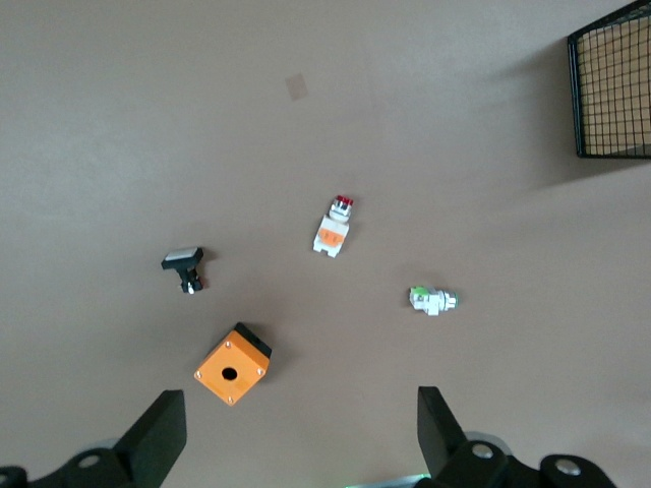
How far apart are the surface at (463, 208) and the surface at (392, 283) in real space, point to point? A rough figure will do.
That's roughly 15cm.
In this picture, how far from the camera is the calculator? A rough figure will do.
There isn't a calculator in this view.
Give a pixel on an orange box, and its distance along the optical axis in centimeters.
(232, 365), 55cm
